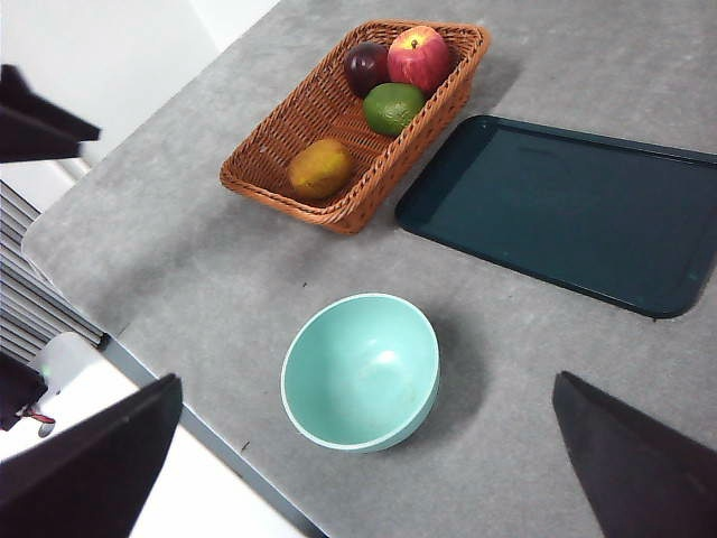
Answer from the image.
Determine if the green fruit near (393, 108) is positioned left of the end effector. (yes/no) no
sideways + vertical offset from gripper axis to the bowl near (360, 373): Move the gripper 0.6 cm to the left and 16.0 cm down.
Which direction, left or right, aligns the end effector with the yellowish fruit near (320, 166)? Looks like left.
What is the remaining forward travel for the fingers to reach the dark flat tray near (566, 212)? Still 32.6 cm.
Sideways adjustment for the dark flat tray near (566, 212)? Best guess: 17.4 cm to the right.
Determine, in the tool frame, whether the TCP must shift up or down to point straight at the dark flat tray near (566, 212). You'd move down.
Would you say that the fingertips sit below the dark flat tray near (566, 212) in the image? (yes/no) Yes.
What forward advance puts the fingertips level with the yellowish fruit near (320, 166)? It's 41.6 cm.
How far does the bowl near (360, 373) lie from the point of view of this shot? It's 41.6 cm away.
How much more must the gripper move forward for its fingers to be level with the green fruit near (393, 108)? Close to 44.6 cm.
